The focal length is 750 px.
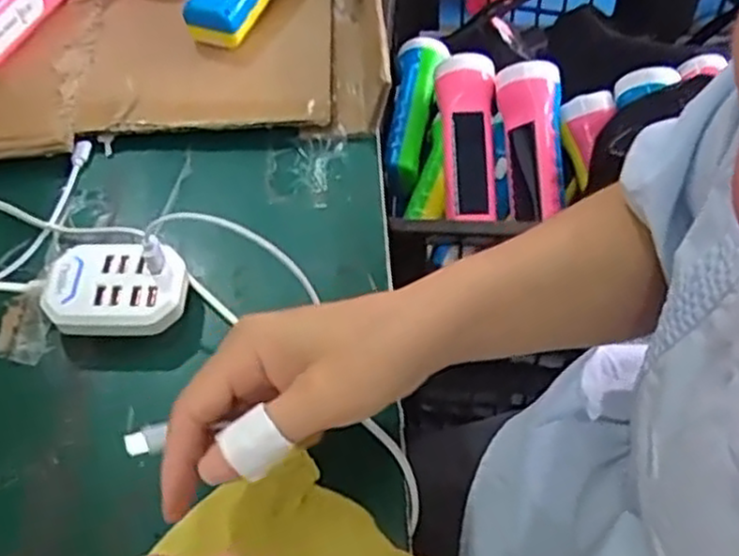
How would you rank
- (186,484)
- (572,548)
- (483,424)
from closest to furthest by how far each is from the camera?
(186,484) < (572,548) < (483,424)

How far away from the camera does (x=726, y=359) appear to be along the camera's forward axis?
25.2 cm

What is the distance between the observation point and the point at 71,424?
384 millimetres

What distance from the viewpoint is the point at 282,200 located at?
18.79 inches

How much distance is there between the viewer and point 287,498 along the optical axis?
1.169ft

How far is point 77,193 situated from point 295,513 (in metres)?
0.254

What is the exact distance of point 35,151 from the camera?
477 millimetres

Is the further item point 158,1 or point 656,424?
point 158,1

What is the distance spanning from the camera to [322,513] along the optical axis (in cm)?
35.3

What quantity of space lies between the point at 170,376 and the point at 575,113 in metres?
0.407

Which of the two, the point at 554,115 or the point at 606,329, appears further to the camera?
the point at 554,115

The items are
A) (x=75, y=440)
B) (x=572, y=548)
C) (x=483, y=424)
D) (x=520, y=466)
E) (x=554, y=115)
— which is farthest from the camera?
(x=554, y=115)

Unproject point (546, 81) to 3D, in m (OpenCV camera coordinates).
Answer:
(0.145, -0.162, 0.613)

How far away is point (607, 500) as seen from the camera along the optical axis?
1.370ft

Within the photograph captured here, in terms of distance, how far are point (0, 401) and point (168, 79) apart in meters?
0.250

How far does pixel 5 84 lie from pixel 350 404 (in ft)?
1.196

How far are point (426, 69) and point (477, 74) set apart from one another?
0.079m

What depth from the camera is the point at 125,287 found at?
403mm

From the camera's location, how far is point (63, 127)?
487 millimetres

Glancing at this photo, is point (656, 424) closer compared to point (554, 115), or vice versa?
point (656, 424)

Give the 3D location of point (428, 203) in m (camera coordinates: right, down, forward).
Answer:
(0.050, -0.063, 0.633)

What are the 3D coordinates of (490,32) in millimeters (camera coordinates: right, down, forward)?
(120, -243, 737)

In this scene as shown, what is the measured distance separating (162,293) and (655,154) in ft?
0.866
